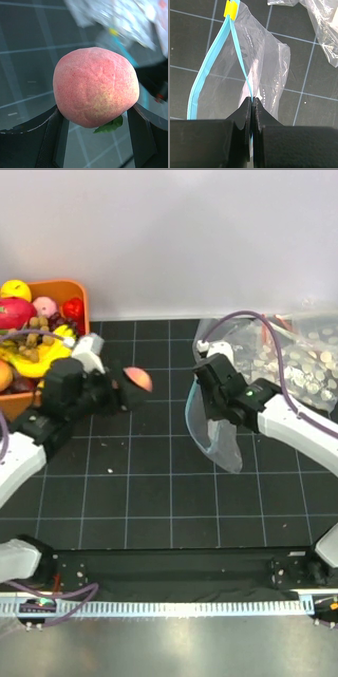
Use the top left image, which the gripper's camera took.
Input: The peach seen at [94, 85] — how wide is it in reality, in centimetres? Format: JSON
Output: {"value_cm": 6.6}
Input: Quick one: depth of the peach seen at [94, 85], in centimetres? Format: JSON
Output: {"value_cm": 9.3}
